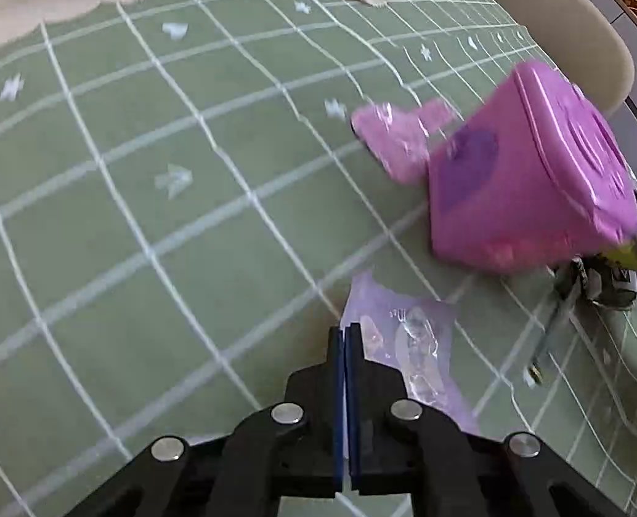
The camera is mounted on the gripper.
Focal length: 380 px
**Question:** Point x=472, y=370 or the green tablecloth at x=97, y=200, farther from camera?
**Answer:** That's point x=472, y=370.

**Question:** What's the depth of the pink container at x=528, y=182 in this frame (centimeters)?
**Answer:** The pink container at x=528, y=182 sits about 13.0 centimeters away.

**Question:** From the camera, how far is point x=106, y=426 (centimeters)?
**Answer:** 10.7 centimeters from the camera.

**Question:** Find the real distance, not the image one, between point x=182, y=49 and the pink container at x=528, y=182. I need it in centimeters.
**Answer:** Around 18.6 centimeters, point to point.

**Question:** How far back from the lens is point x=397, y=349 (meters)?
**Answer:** Approximately 0.160 meters.

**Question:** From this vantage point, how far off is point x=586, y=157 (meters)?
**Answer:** Roughly 0.119 meters from the viewpoint.

